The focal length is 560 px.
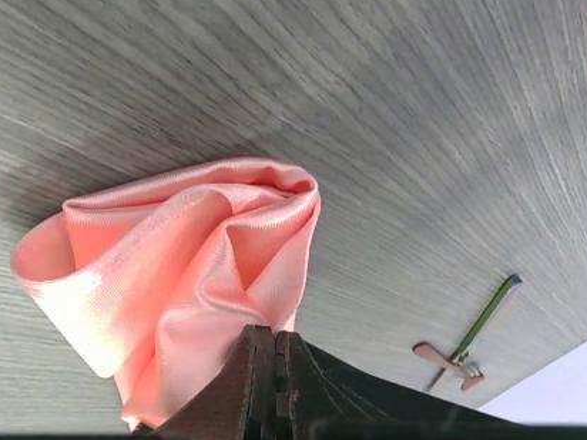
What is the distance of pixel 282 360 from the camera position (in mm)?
112

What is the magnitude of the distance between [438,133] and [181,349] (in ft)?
0.36

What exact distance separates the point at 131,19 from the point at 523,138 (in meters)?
0.16

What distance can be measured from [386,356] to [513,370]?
0.37m

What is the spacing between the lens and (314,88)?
5.89 inches

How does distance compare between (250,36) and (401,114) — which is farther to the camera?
(401,114)

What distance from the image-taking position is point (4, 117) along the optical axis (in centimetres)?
11.5

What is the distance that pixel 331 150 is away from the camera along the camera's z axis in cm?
17.3

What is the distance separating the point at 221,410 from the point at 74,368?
13.9cm

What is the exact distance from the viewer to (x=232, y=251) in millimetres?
154

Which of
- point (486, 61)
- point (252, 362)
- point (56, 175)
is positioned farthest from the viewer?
point (486, 61)

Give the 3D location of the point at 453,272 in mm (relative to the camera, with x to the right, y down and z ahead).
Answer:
(87, 29, 304)

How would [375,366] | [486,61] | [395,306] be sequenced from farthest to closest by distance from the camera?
[375,366]
[395,306]
[486,61]

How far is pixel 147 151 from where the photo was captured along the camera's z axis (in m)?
0.14

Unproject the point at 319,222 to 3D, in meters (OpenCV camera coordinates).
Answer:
(0.009, 0.001, 0.202)

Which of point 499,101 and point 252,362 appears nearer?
point 252,362

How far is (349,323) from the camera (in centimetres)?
29.4

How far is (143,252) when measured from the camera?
147mm

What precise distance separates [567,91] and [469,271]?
0.13m

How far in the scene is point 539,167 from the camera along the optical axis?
0.814 ft

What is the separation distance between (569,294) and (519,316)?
5.4 centimetres

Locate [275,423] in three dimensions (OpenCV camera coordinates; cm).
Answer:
(-0.3, 3.0, 8.1)

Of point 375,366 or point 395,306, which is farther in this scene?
point 375,366
